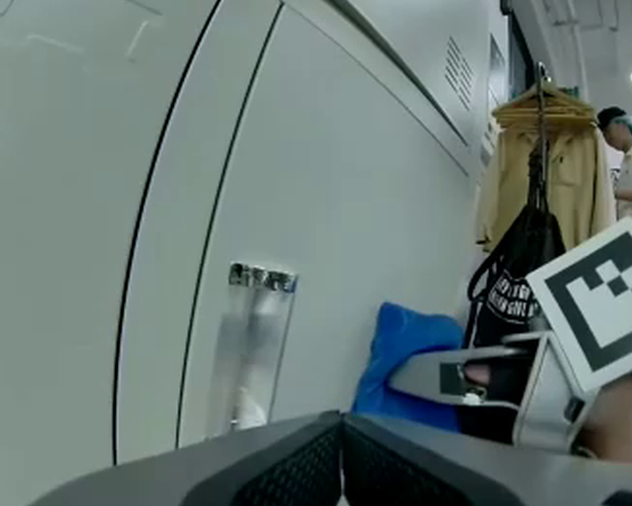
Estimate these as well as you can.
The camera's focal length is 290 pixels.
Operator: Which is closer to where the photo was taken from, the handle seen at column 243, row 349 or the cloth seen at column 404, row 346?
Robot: That's the handle.
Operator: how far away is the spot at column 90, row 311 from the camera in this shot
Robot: 10.2 cm.
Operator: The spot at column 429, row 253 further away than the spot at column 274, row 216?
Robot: yep
